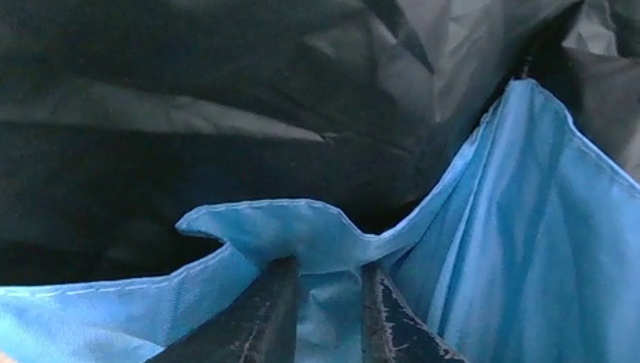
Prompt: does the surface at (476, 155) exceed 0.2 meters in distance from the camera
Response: No

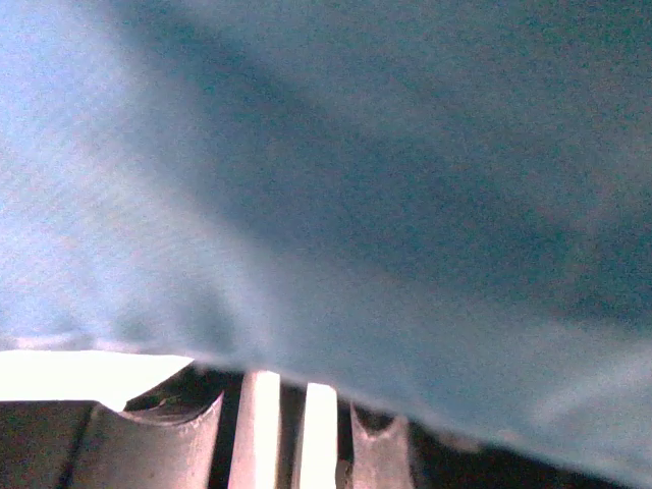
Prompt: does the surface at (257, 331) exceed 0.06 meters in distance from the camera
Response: Yes

